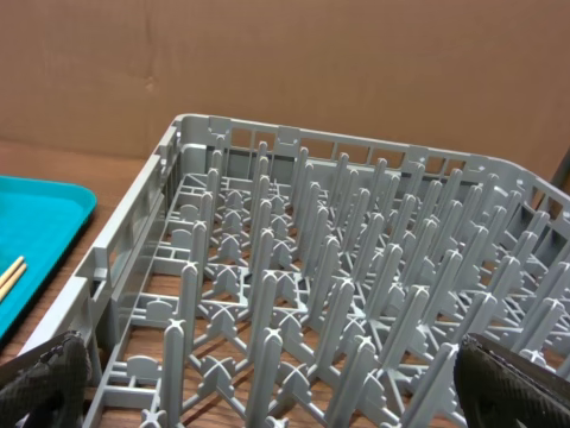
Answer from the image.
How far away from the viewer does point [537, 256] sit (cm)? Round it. 51 centimetres
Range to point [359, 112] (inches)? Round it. 23 inches
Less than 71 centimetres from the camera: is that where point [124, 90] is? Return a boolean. True
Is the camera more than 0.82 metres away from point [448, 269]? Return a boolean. False
